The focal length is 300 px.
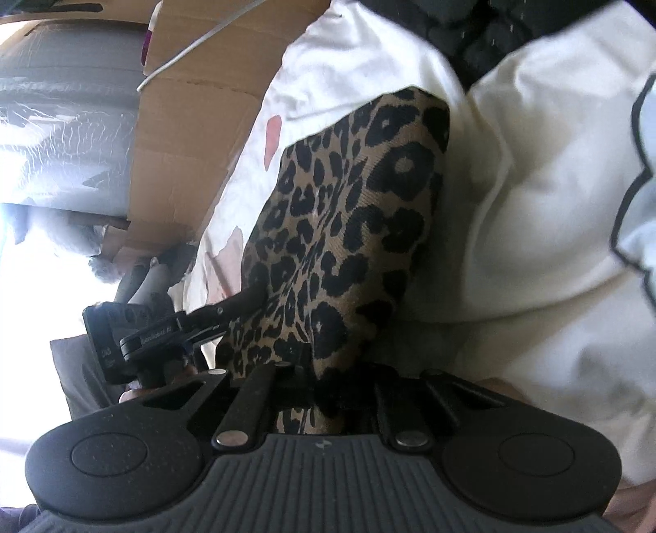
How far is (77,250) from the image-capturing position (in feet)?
2.357

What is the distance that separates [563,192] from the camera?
0.089 metres

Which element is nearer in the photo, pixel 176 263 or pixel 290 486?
pixel 290 486

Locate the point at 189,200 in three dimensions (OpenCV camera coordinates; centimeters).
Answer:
(-34.1, -18.5, 69.2)

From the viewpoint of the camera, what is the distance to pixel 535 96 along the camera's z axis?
0.104 metres

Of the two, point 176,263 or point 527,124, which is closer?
point 527,124

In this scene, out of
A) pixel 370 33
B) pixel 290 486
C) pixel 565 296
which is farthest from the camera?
pixel 370 33

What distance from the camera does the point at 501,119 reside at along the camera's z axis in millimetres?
117

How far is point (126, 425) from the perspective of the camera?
0.170 feet

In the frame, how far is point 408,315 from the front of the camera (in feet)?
0.522

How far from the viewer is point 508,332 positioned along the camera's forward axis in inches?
4.47

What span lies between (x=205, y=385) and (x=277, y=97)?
0.396 meters

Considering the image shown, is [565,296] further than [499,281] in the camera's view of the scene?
No

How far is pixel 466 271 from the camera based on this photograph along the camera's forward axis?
5.00 inches

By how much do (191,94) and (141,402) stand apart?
1.628 ft

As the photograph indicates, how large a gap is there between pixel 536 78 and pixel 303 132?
0.235 metres

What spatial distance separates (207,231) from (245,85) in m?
0.316

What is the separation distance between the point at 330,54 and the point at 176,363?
1.119 ft

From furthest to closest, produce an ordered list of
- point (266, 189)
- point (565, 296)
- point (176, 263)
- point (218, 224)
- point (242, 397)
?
point (176, 263) > point (218, 224) > point (266, 189) > point (565, 296) > point (242, 397)

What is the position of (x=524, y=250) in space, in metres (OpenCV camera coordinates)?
(0.081, -0.010, 0.105)

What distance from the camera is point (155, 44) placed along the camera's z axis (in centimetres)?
28.6

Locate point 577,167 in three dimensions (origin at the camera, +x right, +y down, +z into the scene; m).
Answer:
(0.098, -0.041, 0.083)

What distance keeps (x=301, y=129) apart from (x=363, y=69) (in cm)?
10.2
